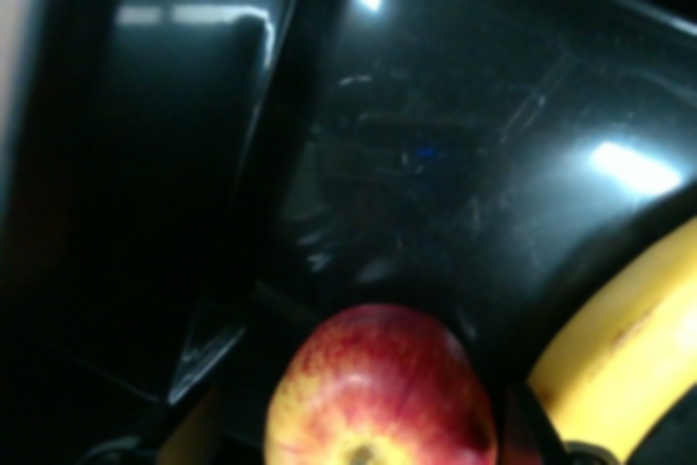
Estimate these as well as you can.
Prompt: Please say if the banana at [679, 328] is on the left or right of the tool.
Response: I'd say right.

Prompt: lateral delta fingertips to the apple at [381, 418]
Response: Roughly 0.007 metres to the right for the apple at [381, 418].

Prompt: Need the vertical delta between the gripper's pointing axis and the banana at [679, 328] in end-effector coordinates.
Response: Jog 0.035 metres up.

